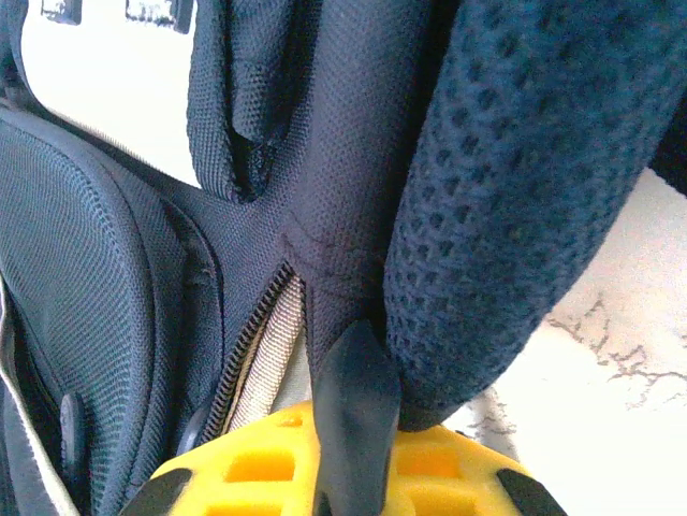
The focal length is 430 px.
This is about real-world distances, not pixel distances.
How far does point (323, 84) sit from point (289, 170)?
0.037 meters

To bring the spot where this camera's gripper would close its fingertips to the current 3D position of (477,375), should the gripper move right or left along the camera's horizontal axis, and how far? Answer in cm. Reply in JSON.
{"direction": "right", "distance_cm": 2.2}

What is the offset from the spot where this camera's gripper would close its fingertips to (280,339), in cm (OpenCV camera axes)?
(-1.7, -1.5, 2.0)

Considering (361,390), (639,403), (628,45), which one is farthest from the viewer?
(639,403)

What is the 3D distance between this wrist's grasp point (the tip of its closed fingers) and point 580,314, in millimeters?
59

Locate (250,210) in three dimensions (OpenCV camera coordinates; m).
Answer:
(-0.026, -0.014, 0.117)

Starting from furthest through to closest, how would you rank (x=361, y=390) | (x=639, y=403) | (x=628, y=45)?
(x=639, y=403) → (x=361, y=390) → (x=628, y=45)

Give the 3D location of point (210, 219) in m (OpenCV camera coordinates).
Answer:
(-0.041, -0.013, 0.132)

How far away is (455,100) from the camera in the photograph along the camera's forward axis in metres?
0.055

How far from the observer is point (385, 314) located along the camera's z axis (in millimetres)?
79

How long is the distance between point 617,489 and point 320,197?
0.309 feet

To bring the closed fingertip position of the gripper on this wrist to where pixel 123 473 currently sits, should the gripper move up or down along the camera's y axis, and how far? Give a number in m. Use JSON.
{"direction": "down", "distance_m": 0.034}

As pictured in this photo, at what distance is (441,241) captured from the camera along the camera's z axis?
2.43 inches

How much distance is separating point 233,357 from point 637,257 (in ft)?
0.340

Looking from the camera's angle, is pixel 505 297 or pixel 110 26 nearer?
pixel 505 297

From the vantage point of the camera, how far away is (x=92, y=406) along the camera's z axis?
0.151 m

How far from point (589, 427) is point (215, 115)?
11.2cm

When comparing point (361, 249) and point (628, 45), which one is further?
point (361, 249)

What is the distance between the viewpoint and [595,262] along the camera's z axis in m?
0.094

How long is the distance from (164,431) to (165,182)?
3.20 inches

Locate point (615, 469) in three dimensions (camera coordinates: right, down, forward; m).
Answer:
(0.062, 0.047, 0.095)

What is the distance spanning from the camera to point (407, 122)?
0.216 ft

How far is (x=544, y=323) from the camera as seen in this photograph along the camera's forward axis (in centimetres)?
10.2

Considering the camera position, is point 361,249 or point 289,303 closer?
point 361,249

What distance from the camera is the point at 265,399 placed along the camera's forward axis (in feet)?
0.400

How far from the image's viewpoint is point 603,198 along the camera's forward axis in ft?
0.186

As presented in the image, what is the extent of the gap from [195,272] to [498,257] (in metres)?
0.106
